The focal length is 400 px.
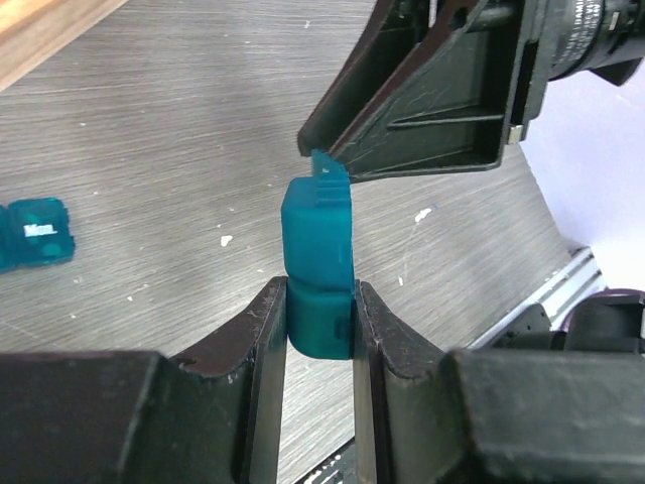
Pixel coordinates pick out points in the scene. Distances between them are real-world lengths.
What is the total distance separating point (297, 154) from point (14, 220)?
8.98 inches

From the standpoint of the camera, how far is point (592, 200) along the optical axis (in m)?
0.61

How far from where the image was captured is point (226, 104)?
35.1 cm

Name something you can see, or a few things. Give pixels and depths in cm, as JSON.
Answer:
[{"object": "bench", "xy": [151, 131], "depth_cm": 30.8}, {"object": "held container", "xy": [318, 252], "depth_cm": 11.6}]

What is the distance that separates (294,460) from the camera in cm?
29.7

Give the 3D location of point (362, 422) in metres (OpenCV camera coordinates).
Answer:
(0.009, 0.042, 0.093)

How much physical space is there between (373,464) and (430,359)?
24mm

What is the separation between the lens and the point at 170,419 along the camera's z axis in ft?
0.14

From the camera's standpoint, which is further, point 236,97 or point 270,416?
point 236,97

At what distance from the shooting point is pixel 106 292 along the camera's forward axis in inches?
10.30

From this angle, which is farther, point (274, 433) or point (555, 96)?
point (555, 96)

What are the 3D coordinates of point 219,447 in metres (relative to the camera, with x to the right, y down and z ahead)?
(-0.015, 0.030, 0.058)

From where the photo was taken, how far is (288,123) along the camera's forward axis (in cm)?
38.2

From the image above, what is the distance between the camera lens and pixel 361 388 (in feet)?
0.32

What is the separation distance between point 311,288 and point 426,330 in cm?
31.3

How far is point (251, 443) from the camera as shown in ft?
0.23

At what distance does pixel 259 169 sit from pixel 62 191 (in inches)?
5.93

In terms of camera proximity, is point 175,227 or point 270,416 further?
point 175,227
